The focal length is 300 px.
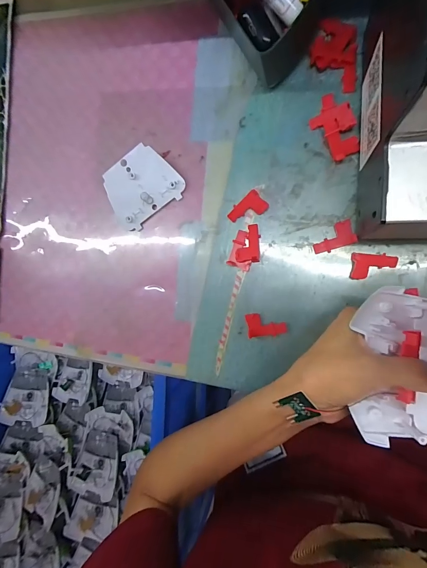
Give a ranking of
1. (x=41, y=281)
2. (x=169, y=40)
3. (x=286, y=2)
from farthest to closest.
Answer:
(x=41, y=281)
(x=169, y=40)
(x=286, y=2)

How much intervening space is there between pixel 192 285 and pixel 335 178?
0.174 m

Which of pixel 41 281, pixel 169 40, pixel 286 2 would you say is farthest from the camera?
pixel 41 281

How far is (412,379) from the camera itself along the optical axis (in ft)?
0.619

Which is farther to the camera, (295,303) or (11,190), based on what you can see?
(11,190)

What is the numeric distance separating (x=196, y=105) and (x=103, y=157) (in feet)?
0.397

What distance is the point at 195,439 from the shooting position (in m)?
0.276

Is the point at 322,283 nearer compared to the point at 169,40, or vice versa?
the point at 322,283

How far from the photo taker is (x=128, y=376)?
0.608 m

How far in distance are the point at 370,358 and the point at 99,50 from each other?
411 millimetres

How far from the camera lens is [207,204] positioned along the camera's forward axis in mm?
310

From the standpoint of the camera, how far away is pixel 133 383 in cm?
60.0

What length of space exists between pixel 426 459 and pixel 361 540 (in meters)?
0.195

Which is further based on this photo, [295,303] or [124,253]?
[124,253]

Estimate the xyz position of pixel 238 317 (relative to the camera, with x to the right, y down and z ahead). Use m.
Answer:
(0.025, 0.034, 0.303)

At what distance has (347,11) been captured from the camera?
0.268m

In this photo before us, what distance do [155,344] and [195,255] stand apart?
10.9 cm

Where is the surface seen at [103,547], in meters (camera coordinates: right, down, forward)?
(-0.095, 0.228, 0.259)

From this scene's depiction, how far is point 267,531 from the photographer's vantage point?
260 mm

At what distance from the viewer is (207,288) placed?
31.2 centimetres

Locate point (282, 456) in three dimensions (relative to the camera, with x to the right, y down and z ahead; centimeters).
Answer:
(9.3, 23.3, 40.1)

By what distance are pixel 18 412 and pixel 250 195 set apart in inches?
24.53

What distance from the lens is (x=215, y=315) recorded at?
30.9 centimetres
